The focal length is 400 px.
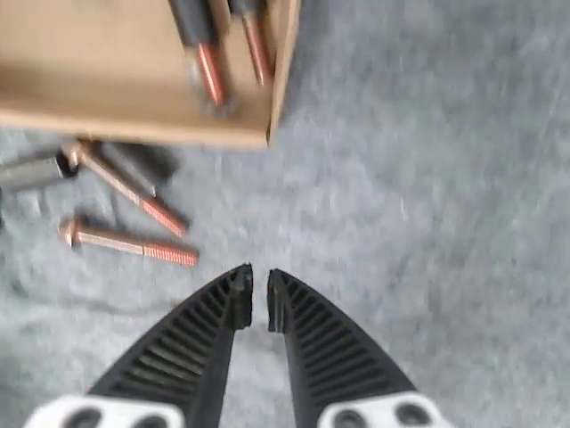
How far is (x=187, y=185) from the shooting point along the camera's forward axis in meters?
0.220

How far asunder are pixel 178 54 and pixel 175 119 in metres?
0.038

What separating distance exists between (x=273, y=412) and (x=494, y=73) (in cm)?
23.8

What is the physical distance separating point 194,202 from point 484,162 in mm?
158

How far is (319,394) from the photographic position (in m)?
0.084

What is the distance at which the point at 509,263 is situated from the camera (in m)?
0.228

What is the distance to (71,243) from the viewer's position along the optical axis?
0.749 ft

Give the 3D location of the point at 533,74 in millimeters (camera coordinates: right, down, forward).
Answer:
(126, -73, 211)

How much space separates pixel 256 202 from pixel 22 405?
0.210 meters

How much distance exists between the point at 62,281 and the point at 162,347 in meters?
0.181

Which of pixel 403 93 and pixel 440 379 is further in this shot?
pixel 440 379

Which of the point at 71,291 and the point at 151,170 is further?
the point at 71,291

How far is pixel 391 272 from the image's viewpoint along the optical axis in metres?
0.232

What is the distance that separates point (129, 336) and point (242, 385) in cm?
7.6

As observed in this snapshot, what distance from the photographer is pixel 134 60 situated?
0.208 metres

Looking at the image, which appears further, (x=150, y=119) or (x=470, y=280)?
(x=470, y=280)

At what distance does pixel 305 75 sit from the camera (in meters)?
0.211

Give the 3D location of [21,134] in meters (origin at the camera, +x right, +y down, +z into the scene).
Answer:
(-0.149, -0.044, 0.220)

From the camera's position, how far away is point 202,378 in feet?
0.281

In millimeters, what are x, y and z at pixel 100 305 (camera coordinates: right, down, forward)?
(-117, 55, 243)

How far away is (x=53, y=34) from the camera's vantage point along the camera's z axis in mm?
206
